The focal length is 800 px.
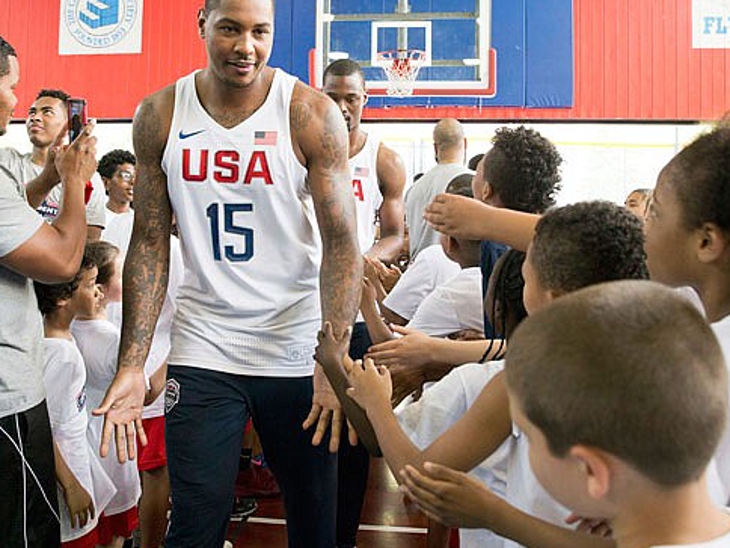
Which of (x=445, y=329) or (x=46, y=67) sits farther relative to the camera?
(x=46, y=67)

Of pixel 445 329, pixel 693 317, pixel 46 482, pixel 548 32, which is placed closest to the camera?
pixel 693 317

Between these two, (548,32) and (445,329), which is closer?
(445,329)

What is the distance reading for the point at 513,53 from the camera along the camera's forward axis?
33.6 feet

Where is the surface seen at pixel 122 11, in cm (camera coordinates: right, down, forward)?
(-342, -371, 1139)

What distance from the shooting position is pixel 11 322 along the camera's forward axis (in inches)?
89.6

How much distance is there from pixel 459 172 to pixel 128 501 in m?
2.45

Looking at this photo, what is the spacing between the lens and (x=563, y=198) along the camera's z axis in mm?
10981

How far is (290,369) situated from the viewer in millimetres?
2368

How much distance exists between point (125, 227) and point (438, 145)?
1.97m

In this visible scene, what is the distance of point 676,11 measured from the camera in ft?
33.8

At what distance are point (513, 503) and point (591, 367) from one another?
79 cm

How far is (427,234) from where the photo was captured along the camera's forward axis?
14.2ft

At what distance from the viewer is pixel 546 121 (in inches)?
408

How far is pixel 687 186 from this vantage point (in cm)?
144

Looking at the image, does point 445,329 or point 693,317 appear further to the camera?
point 445,329

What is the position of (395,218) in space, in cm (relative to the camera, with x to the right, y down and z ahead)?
(15, -28, 401)

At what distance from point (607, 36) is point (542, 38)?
34.4 inches

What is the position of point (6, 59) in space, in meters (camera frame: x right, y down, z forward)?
(-1.11, -0.67, 2.51)

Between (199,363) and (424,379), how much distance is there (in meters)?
0.65

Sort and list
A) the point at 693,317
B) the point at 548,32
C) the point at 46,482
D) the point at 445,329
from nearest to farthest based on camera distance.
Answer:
1. the point at 693,317
2. the point at 46,482
3. the point at 445,329
4. the point at 548,32

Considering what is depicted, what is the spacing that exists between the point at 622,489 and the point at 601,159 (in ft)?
33.7

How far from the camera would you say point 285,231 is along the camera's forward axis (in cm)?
237
